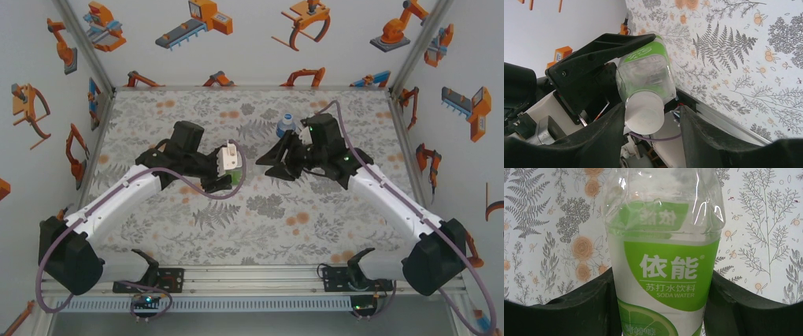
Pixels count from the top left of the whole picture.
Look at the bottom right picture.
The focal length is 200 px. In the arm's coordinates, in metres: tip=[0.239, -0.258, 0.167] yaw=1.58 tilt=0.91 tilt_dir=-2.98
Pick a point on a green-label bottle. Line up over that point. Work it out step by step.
Green-label bottle: at (663, 265)
Where the gripper would land: (662, 265)
Gap right in the picture ≈ 0.012 m
Gap up in the picture ≈ 0.006 m
Picture right, in the arm's axes = (cos(yaw), sin(yaw)) = (cos(1.58), sin(1.58)) = (-0.009, 1.000)
Picture up, in the arm's axes = (-sin(yaw), cos(yaw)) = (-1.000, -0.009)
Move = gap right · picture right + gap up · picture up = 0.012 · (-0.009, 1.000) + 0.006 · (-1.000, -0.009) = (-0.006, 0.012) m
Goal = tip + move = (0.239, -0.258) + (-0.006, 0.012) = (0.233, -0.246) m
Distance to move = √((-0.006)² + 0.012²) = 0.013 m
Lined up already (within 0.02 m)? 0.013 < 0.02, so yes
